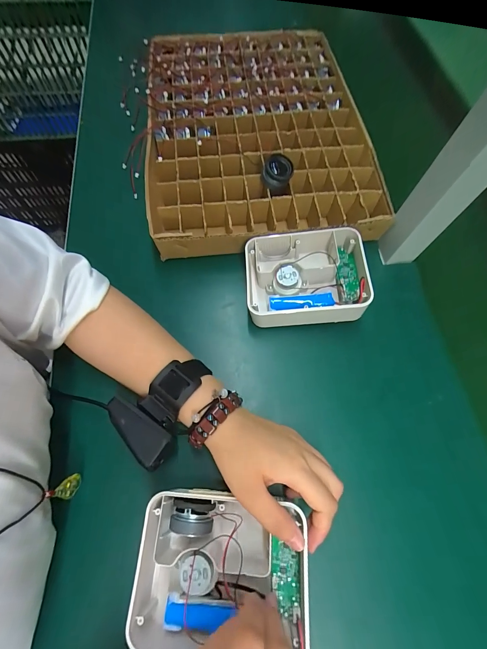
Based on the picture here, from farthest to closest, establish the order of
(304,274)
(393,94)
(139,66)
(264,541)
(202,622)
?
(393,94) > (139,66) > (304,274) > (264,541) > (202,622)

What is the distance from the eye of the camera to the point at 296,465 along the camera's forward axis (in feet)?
0.729

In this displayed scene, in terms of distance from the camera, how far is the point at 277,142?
40.3cm

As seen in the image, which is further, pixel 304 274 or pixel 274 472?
pixel 304 274

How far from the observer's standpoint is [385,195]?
0.347 meters

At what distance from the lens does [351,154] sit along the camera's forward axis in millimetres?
379

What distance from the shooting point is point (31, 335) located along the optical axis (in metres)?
0.266

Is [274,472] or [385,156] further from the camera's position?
[385,156]

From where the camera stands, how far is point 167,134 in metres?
0.401

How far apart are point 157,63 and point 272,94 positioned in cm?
22.3

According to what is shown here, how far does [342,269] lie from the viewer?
12.99 inches

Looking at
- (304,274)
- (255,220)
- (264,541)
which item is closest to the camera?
(264,541)

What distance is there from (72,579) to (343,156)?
0.565 m

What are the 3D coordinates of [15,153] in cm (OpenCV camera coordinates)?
(-75.3, -56.6, 95.3)

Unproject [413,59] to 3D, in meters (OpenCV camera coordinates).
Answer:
(0.484, -0.752, 0.819)

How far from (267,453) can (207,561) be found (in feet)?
0.301

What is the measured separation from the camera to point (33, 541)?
0.206 m

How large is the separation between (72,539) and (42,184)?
1199 mm

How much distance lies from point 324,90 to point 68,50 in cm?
80.4

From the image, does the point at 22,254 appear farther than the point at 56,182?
No

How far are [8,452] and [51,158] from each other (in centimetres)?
111.0

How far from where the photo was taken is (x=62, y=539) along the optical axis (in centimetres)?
28.9

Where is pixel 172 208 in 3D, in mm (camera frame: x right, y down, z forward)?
(-85, -139, 346)
